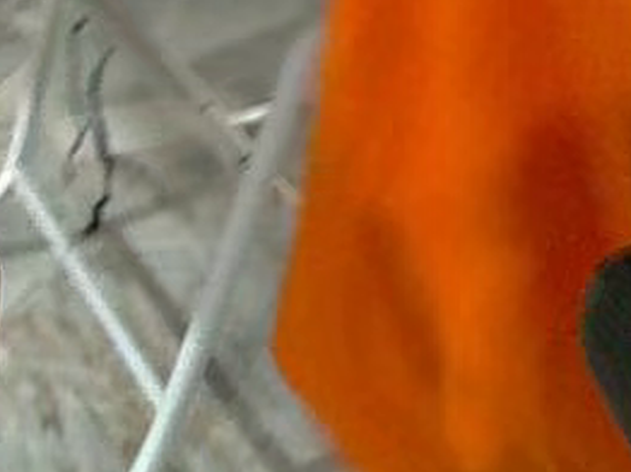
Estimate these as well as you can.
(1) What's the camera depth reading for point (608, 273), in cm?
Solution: Point (608, 273) appears at a camera distance of 10.2 centimetres.
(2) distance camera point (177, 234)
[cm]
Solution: The z-distance from the camera to point (177, 234) is 116.1 centimetres.
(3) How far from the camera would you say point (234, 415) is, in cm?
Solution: The camera sees point (234, 415) at a depth of 98.3 centimetres.
